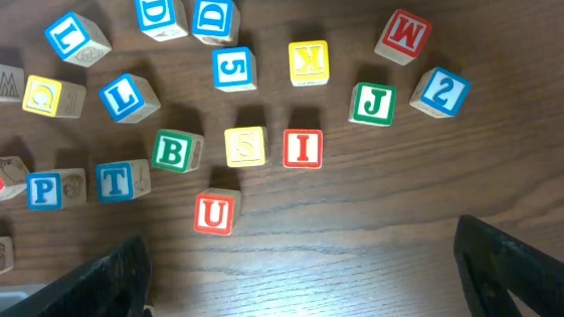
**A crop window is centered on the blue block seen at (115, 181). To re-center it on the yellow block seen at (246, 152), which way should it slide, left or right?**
right

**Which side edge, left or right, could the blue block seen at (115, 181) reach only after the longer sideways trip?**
right

